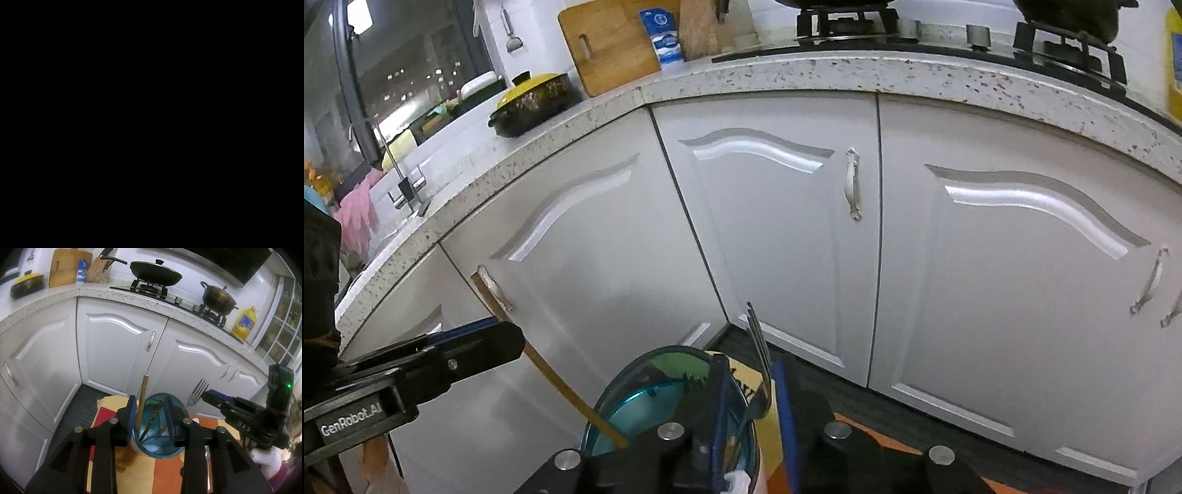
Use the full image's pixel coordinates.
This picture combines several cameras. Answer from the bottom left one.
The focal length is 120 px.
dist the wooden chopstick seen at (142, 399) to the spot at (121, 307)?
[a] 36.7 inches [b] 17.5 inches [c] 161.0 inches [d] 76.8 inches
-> b
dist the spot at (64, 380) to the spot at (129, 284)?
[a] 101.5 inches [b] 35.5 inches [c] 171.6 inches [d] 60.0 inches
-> b
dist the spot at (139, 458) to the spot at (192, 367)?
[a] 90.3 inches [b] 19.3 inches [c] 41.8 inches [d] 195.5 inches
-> b
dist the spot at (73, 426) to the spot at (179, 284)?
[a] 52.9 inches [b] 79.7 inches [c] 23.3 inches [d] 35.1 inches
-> a
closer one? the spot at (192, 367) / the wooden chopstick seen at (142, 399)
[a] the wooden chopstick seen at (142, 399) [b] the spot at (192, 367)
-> a
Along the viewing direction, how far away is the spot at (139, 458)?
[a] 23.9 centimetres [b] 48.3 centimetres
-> a
